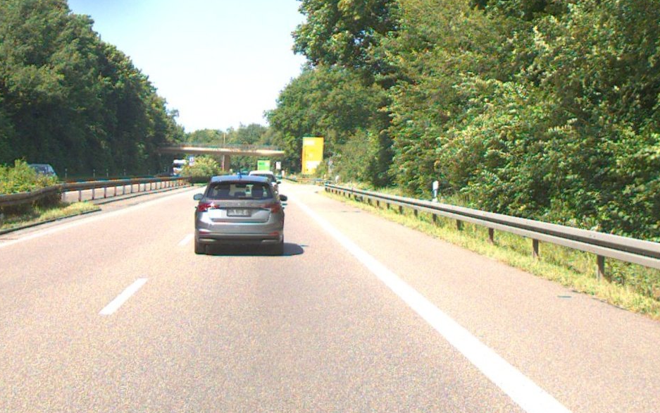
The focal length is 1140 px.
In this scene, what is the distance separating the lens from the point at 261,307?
13.0 metres

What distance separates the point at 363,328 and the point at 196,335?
1732mm

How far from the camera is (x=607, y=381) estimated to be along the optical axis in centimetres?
866

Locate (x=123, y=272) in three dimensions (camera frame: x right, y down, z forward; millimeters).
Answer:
(-3147, 951, 17254)

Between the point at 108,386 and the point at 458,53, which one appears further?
the point at 458,53

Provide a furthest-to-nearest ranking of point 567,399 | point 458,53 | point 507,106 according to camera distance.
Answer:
point 458,53 > point 507,106 > point 567,399

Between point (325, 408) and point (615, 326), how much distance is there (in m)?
5.07

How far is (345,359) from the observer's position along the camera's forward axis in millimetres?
9589

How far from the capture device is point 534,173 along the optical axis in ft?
85.8

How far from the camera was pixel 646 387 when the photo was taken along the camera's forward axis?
8.42 meters

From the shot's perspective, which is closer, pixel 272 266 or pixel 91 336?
pixel 91 336

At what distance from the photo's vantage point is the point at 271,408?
7.46 meters

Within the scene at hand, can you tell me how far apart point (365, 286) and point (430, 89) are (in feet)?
69.9

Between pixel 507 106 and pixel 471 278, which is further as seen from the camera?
pixel 507 106

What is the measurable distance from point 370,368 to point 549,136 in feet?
53.8

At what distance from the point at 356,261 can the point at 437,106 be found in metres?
19.3

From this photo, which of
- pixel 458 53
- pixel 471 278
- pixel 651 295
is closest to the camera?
pixel 651 295

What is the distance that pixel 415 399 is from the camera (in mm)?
7852

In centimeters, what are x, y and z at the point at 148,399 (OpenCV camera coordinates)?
(-124, 124, 773)

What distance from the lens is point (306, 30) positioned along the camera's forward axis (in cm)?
5479

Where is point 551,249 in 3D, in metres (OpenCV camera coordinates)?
(4.02, 0.73, 20.91)

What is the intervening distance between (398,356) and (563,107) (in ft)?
48.0

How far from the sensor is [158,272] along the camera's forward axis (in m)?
17.4
